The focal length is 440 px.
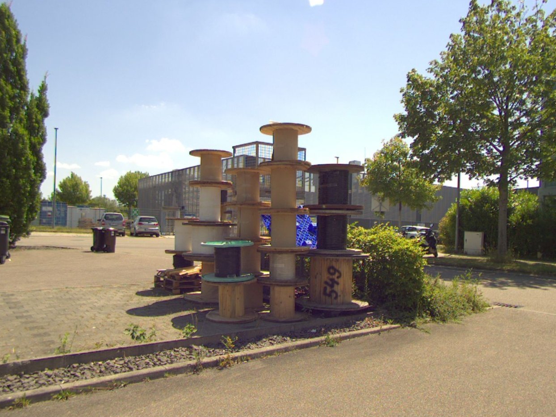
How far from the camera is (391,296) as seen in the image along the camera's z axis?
763 centimetres

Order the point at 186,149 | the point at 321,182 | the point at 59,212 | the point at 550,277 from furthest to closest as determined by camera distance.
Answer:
the point at 59,212 → the point at 550,277 → the point at 186,149 → the point at 321,182

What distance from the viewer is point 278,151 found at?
6653mm

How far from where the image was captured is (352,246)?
26.6ft

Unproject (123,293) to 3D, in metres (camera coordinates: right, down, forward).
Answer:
(-2.82, 1.50, 7.82)

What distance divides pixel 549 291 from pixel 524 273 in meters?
3.91

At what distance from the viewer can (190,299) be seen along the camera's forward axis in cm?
753

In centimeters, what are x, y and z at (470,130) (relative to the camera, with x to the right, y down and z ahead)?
(707, -274, 1675)

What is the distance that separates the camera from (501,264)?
606 inches

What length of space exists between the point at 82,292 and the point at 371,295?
5307mm

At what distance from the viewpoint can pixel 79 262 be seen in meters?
12.4

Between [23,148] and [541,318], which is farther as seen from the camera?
[23,148]

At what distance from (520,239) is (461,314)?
15840mm

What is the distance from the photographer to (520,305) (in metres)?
8.57

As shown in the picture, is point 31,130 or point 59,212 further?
point 59,212

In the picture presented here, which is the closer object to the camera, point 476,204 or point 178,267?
point 178,267

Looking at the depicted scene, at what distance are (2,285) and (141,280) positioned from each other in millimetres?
2682

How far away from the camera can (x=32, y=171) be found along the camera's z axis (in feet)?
57.1

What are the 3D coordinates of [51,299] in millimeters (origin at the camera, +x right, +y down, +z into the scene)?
(-3837, 1488, 7193)

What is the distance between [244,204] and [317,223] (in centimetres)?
122

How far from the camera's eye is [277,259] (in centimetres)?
655

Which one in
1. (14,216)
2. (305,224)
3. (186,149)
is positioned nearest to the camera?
(186,149)

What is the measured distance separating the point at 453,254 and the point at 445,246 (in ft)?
16.2
